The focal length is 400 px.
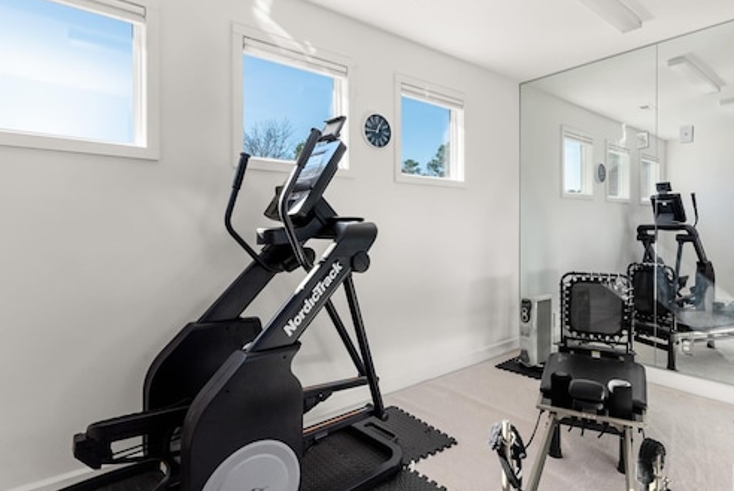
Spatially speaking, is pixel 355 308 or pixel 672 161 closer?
pixel 355 308

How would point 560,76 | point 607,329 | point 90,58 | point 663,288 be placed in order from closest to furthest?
point 90,58
point 607,329
point 663,288
point 560,76

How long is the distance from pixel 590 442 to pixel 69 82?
3.69 meters

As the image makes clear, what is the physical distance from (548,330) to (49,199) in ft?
13.0

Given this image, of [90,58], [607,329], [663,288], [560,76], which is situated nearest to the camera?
[90,58]

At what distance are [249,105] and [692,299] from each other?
3.91 metres

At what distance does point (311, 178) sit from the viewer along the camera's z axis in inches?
83.1

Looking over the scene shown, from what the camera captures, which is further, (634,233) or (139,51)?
(634,233)

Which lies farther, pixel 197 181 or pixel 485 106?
pixel 485 106

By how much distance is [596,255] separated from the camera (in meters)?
3.97

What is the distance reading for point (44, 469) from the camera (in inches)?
87.2

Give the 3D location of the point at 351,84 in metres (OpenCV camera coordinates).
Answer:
(-0.11, -1.25, 3.13)

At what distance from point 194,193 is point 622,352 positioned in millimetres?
2937

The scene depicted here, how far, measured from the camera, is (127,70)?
2447 millimetres

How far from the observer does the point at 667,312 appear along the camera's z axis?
3.37m

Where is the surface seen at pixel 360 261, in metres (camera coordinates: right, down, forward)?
(-0.02, 0.08, 2.13)

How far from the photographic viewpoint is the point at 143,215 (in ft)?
7.91

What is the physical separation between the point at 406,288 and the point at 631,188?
2.36 m

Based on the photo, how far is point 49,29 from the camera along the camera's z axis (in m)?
2.27

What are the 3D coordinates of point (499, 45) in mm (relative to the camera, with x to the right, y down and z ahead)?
(1210, -1819, 3521)

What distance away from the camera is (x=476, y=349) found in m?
4.05

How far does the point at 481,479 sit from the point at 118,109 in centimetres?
288

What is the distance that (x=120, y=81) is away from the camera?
2.43 metres
